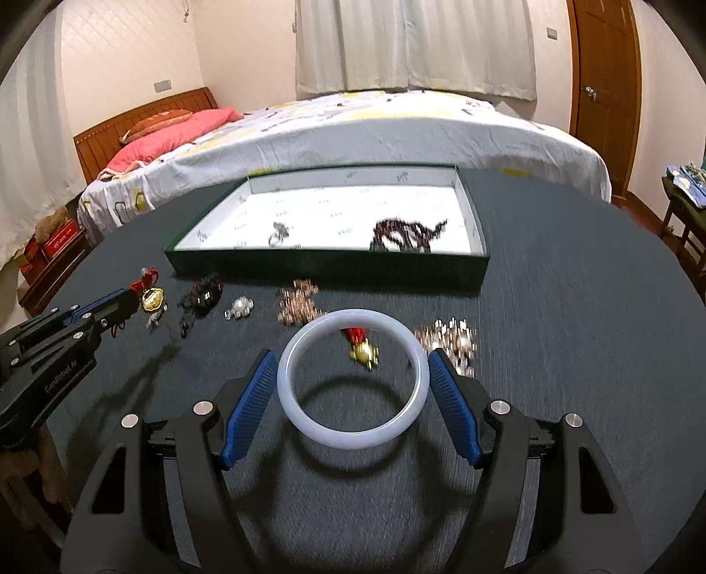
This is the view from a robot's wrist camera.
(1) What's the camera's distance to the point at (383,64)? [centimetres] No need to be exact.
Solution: 135cm.
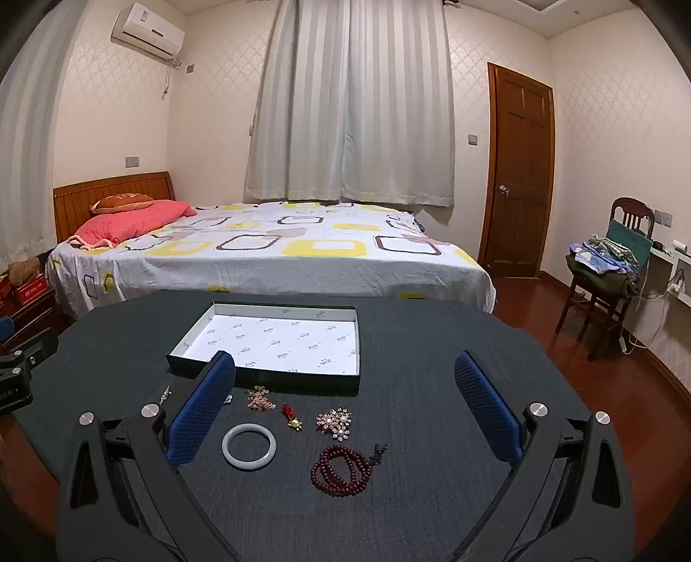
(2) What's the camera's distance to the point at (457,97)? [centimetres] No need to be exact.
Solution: 172cm.
